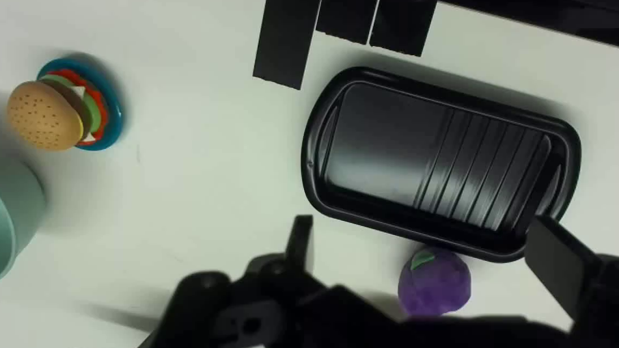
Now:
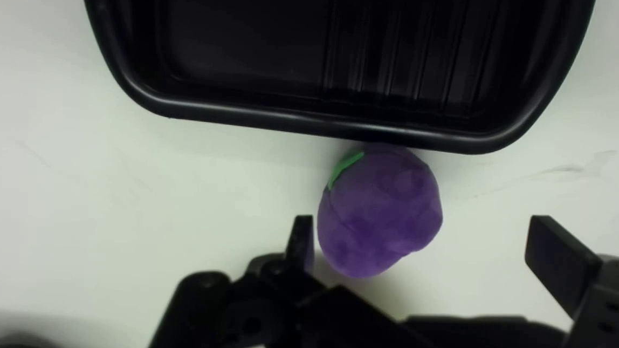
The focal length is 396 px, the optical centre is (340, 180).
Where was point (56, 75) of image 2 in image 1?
[265, 179]
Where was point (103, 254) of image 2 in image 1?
hidden
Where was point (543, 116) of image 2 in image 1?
hidden
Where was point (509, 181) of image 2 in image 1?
[513, 275]
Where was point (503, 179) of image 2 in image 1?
[510, 273]
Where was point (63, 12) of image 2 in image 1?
[280, 150]
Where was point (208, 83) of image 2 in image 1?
[350, 197]
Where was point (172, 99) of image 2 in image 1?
[333, 208]
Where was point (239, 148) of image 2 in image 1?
[358, 232]
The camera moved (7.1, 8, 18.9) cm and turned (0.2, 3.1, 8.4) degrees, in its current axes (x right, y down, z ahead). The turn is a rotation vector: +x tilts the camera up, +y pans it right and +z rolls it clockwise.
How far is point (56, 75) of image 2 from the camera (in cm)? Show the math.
In image 1: (265, 179)
Lens distortion: small
Corrected for the turn = (265, 179) rotated by (-0.2, -3.1, -8.4) degrees = (243, 193)
Disparity in x = 243 - 56 = 187 px
Pixels from centre = 243 - 340 = -97 px
Depth = (focal length * move right - pixels from centre * move ahead) / disparity = (396 * 7.1 - (-97) * 18.9) / 187 = (2811.6 - (-1833.3)) / 187 = 4644.9 / 187 = 24.8 cm
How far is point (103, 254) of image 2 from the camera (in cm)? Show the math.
In image 1: hidden, so can't triangulate
Depth ≈ 29.3 cm
